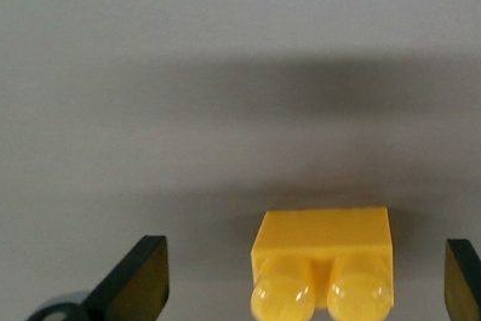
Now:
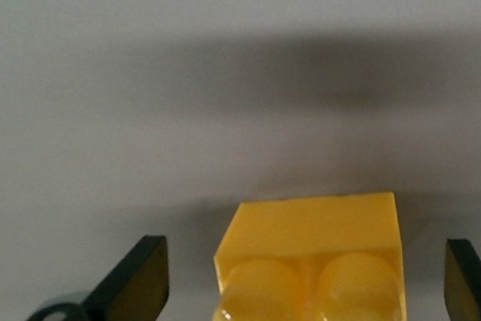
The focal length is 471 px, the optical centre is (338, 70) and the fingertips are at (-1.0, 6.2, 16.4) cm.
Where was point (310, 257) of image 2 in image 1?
[322, 254]
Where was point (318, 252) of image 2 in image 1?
[329, 251]
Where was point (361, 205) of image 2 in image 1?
[362, 216]
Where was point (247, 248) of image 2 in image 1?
[275, 246]
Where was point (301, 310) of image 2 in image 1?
[316, 293]
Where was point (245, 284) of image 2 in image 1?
[274, 272]
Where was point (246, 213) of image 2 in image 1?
[272, 219]
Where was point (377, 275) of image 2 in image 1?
[373, 269]
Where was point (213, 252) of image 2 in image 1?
[249, 247]
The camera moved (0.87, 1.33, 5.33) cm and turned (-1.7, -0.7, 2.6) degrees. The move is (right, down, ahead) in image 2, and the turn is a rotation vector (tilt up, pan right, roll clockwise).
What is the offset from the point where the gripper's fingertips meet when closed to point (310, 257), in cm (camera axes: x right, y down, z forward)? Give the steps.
In image 1: (322, 254)
Lens distortion: small
With the camera's turn undone = (322, 254) rotated by (1.7, 0.7, -2.6) degrees = (336, 238)
Parallax in x = 336 - 310 = 26 px
Pixels from centre = 336 - 338 = -2 px
Depth = (focal length * move right - pixels from centre * move ahead) / parallax = (471 * 0.87 - (-2) * 5.33) / 26 = (409.77 - (-10.66)) / 26 = 420.43 / 26 = 16.2 cm
Right of the camera = (x - centre x) * depth / focal length = (310 - 338) * 16.2 / 471 = -1.0 cm
Down from the camera = (y - centre y) * depth / focal length = (257 - 70) * 16.2 / 471 = 6.4 cm
Offset = (right, down, depth) - fingertips = (-1.0, 6.4, 16.2) - (-1.0, 6.2, 16.4) = (0.0, 0.2, -0.2) cm
Between the fingers? yes
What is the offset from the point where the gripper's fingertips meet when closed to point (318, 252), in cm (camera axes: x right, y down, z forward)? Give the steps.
In image 1: (329, 251)
Lens distortion: small
With the camera's turn undone = (329, 251) rotated by (1.7, 0.7, -2.6) degrees = (343, 235)
Parallax in x = 343 - 318 = 25 px
Pixels from centre = 343 - 338 = 5 px
Depth = (focal length * move right - pixels from centre * move ahead) / parallax = (471 * 0.87 - 5 * 5.33) / 25 = (409.77 - 26.65) / 25 = 383.12 / 25 = 15.3 cm
Right of the camera = (x - centre x) * depth / focal length = (318 - 338) * 15.3 / 471 = -0.6 cm
Down from the camera = (y - centre y) * depth / focal length = (252 - 70) * 15.3 / 471 = 5.9 cm
Offset = (right, down, depth) - fingertips = (-0.6, 5.9, 15.3) - (-1.0, 6.2, 16.4) = (0.4, -0.3, -1.1) cm
Between the fingers? yes
